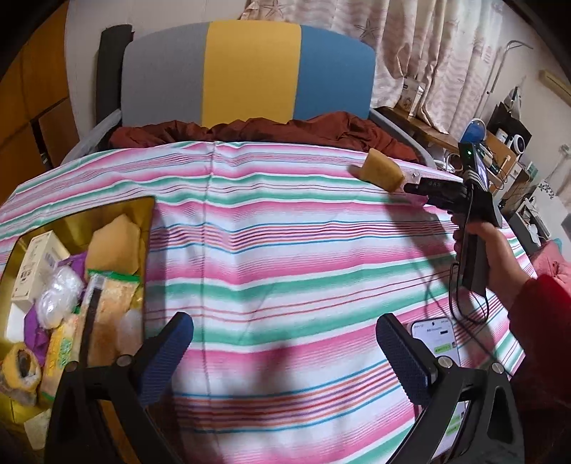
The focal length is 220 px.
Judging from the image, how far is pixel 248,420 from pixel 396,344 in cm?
around 12.6 centimetres
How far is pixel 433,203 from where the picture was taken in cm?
around 32.7 centimetres
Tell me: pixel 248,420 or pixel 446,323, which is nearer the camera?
pixel 248,420
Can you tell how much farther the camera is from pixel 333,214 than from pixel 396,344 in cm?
around 20.7 centimetres
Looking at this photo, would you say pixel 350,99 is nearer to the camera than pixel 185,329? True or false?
false
